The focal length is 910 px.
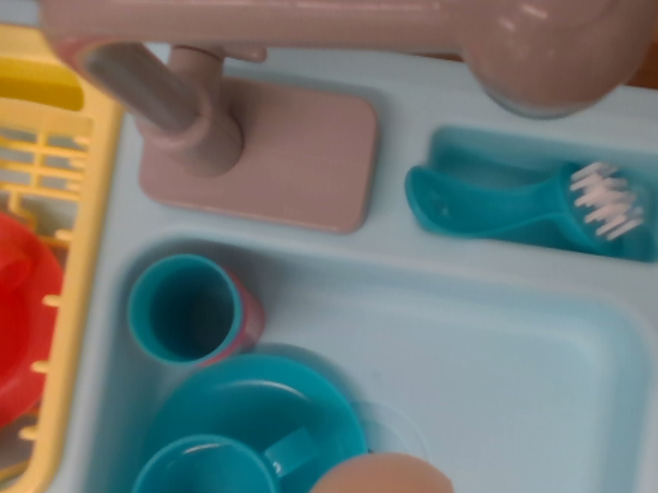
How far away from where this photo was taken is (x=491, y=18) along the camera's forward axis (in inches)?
5.81

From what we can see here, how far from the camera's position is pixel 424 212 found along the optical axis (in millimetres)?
329

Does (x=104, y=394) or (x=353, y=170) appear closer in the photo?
(x=353, y=170)

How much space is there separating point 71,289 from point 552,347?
0.652 feet

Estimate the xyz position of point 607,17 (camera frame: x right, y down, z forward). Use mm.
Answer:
(43, -36, 143)

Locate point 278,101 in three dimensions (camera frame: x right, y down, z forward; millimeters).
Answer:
(-18, -52, 335)

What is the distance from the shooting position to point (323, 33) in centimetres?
16.6

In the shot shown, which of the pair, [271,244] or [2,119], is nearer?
[271,244]

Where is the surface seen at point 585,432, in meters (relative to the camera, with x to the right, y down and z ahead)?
(0.109, 0.079, 0.385)

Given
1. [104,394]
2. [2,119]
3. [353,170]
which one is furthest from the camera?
[2,119]

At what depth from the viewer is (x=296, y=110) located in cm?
33.4

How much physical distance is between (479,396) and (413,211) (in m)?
0.107

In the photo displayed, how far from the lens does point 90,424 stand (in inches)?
13.95

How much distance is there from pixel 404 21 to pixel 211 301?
0.832 feet

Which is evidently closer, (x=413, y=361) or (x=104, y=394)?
(x=104, y=394)

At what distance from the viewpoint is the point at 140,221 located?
35.5 cm

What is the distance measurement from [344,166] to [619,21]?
0.192 m

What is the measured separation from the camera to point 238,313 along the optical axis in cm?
34.1

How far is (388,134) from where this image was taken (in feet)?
1.125

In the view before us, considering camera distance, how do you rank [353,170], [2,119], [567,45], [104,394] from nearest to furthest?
[567,45]
[353,170]
[104,394]
[2,119]

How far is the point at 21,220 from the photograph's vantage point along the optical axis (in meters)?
0.411

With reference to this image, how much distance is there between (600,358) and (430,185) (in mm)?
114

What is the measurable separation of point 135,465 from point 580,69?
0.984 feet
